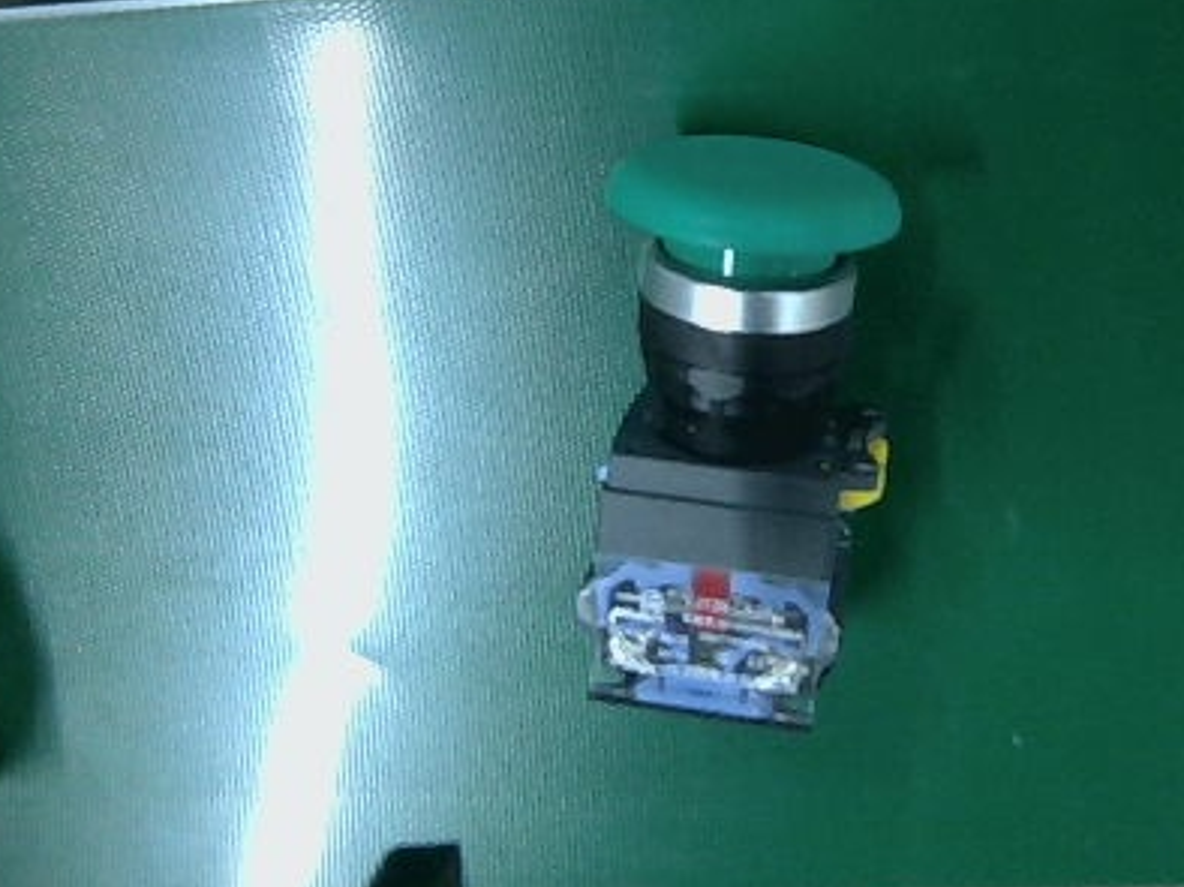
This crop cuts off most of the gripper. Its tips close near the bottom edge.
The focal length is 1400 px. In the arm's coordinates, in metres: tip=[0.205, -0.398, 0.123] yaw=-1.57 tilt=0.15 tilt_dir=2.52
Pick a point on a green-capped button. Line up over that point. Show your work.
Green-capped button: pixel (749, 211)
Spot straight below the gripper: (886, 648)
Offset right in the image: about -0.016 m
Offset up in the image: about 0.072 m
Image right, in the arm's axes = (cos(yaw), sin(yaw)) = (cos(-1.57), sin(-1.57)) = (0.001, -1.000)
Image up, in the arm's axes = (-sin(yaw), cos(yaw)) = (1.000, 0.001)
Move = offset right * image right + offset up * image up = -0.016 * (0.001, -1.000) + 0.072 * (1.000, 0.001) = (0.072, 0.016) m
Target = tip + move = (0.205, -0.398) + (0.072, 0.016) = (0.277, -0.382) m
Distance to move = sqrt(0.072^2 + 0.016^2) = 0.074 m
Lined up before the move (within 0.02 m)? 0.074 >= 0.02, so no
